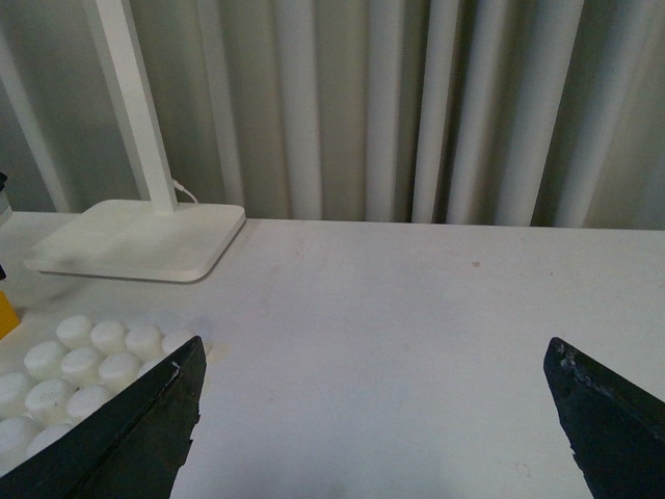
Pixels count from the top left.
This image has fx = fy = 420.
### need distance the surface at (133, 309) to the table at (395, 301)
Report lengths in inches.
It's about 9.7 inches.

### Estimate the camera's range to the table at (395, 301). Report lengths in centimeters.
It's about 39.0 centimeters away.

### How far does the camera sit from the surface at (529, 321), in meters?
The camera is 0.362 meters from the surface at (529, 321).

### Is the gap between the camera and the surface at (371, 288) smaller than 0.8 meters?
yes

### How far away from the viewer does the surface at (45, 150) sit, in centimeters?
56.5 centimeters, roughly.

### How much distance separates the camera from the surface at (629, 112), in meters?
That's 0.458 meters.

